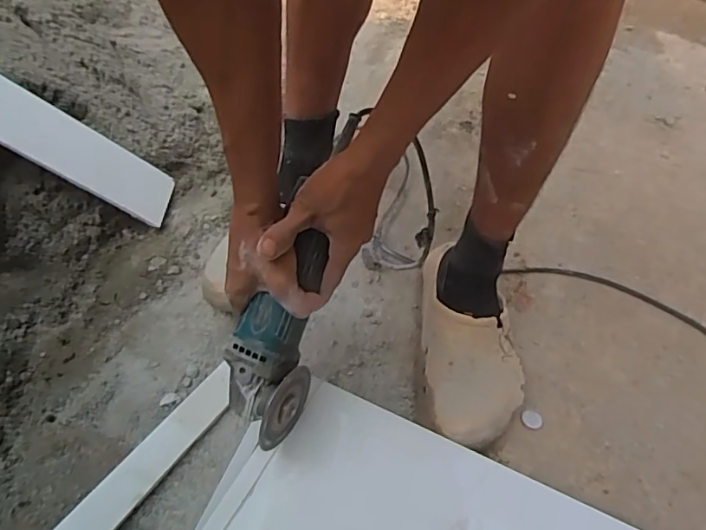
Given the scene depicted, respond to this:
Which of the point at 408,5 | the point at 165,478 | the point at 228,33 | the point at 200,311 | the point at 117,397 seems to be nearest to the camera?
the point at 228,33

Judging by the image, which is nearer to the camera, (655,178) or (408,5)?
(655,178)

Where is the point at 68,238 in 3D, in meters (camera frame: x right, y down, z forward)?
(-0.425, -0.035, 0.785)

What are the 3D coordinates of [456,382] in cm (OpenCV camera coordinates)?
(12.1, 14.0, 60.3)

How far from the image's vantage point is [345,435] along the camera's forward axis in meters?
0.537

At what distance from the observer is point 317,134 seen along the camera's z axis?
74.1cm

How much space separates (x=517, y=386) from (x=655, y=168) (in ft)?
1.692

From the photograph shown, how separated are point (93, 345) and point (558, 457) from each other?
0.619 m

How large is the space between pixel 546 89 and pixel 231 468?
501mm

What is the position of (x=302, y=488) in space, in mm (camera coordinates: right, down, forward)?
(-51, 225, 503)

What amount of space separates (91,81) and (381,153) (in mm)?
708

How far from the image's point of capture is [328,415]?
1.805ft

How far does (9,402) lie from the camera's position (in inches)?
25.63

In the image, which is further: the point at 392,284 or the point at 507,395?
the point at 392,284

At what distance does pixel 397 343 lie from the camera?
69.9cm

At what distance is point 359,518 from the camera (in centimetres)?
48.5

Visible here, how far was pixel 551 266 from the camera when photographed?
0.769 m

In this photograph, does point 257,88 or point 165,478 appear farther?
point 165,478

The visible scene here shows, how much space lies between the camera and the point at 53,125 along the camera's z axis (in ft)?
2.621

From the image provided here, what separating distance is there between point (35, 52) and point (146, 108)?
7.10 inches

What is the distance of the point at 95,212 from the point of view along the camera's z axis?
809mm

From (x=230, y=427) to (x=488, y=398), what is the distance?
312 mm

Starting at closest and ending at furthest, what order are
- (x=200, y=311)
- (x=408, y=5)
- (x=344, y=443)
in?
1. (x=344, y=443)
2. (x=200, y=311)
3. (x=408, y=5)
